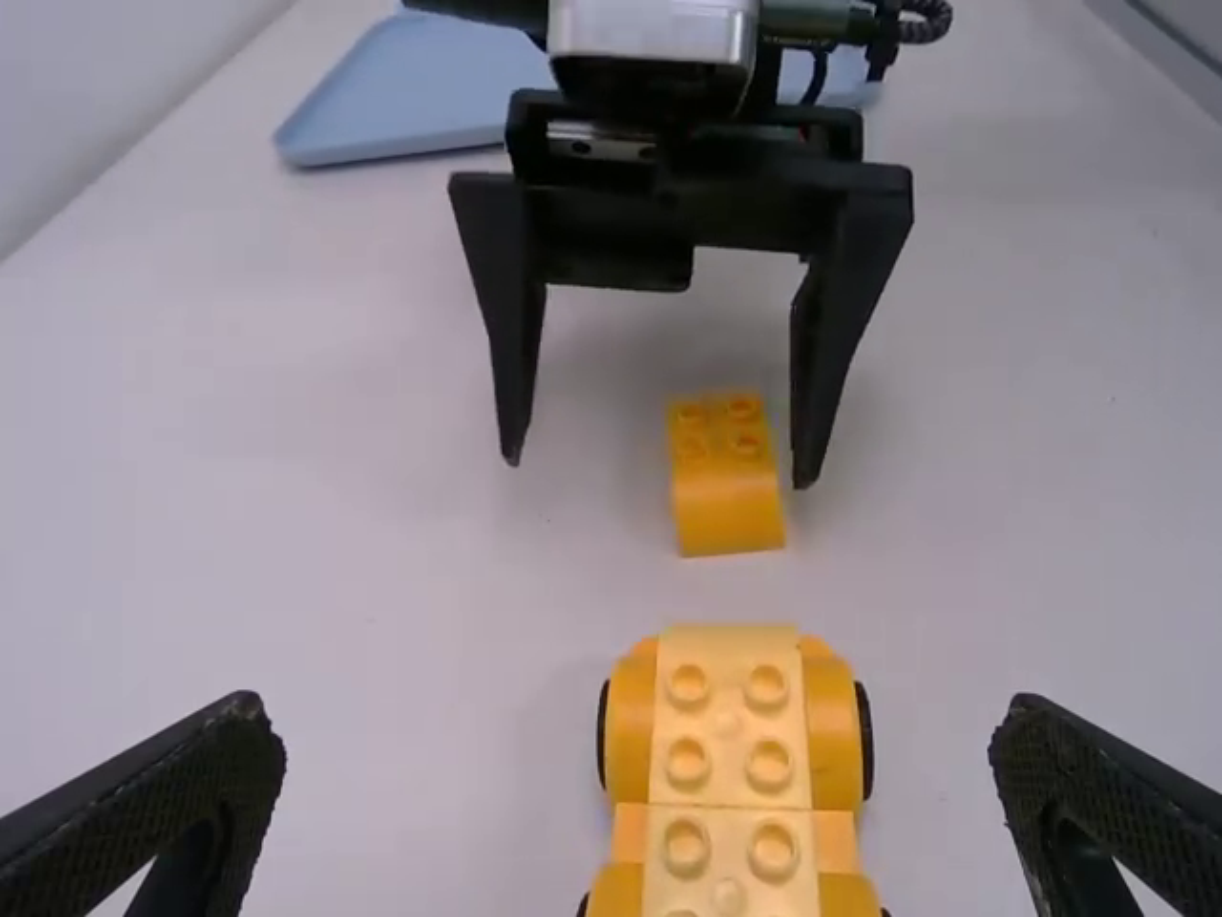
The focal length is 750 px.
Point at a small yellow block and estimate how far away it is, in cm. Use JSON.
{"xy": [726, 497], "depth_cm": 22.0}
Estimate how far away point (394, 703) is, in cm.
20.8
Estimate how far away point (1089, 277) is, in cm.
29.8
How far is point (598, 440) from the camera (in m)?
0.270
